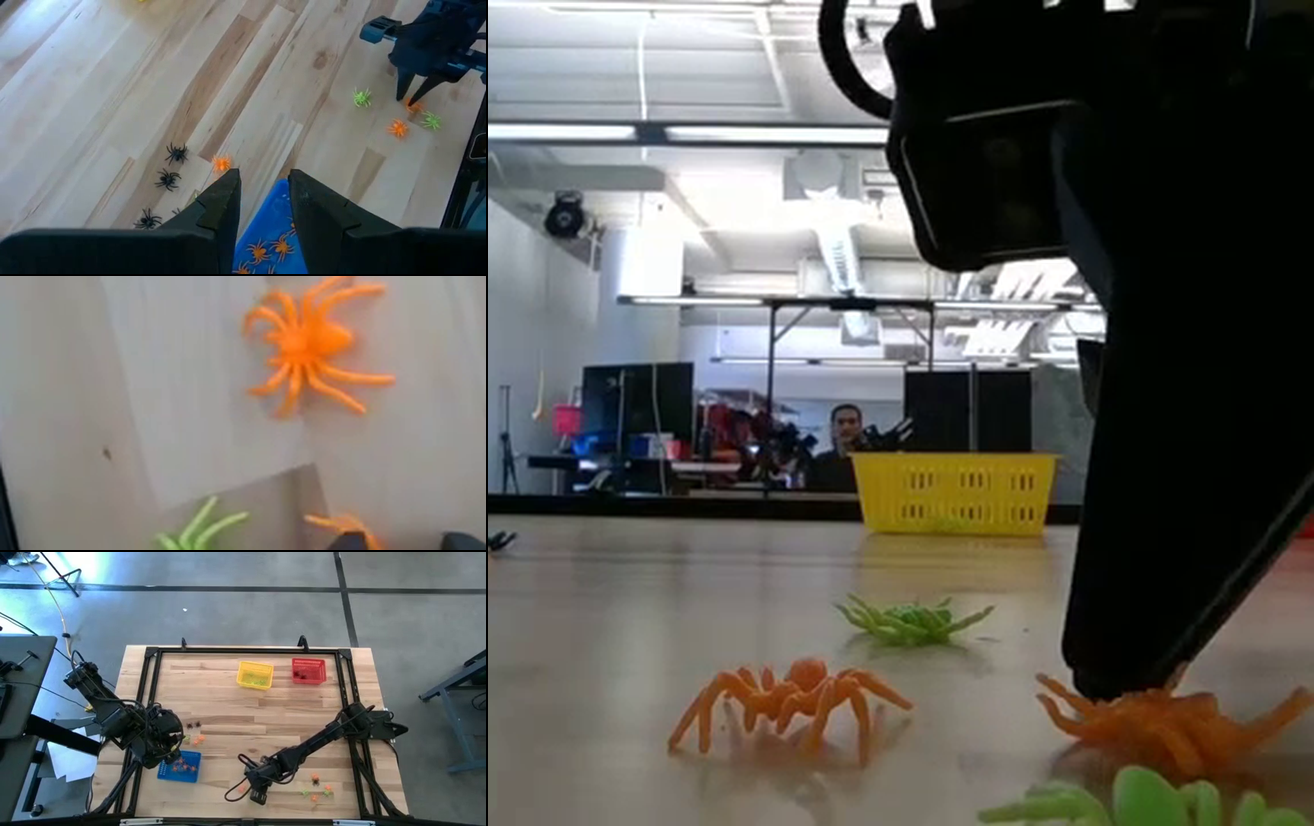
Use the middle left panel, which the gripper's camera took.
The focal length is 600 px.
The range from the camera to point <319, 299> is 11.3 centimetres.
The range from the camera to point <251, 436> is 12.1 centimetres.
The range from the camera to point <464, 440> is 9.6 centimetres.
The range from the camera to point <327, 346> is 11.1 centimetres.
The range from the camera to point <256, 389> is 12.0 centimetres.
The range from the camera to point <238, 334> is 12.3 centimetres.
